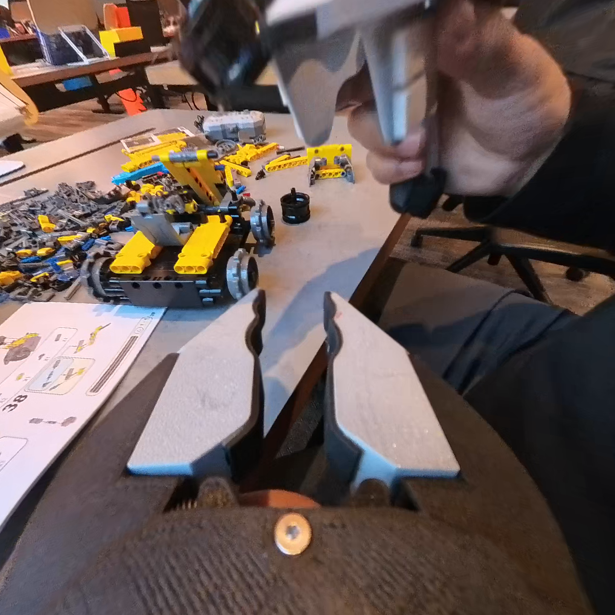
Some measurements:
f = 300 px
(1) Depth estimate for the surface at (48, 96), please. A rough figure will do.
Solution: Estimated at 147 centimeters.
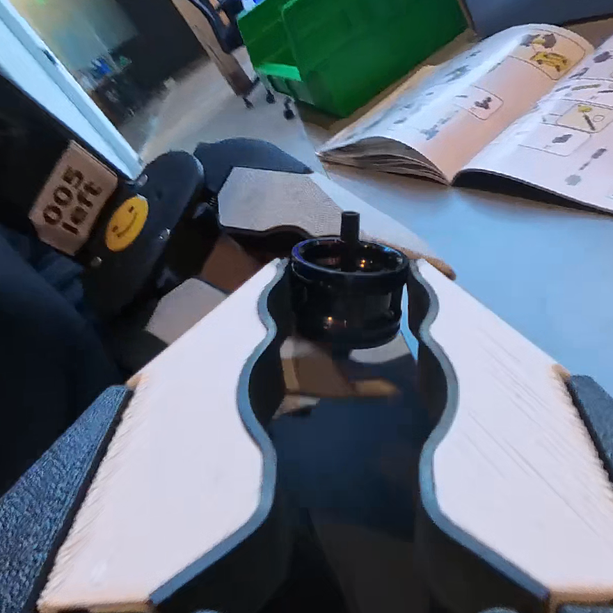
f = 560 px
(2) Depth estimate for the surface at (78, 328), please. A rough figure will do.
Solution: Estimated at 29 centimeters.
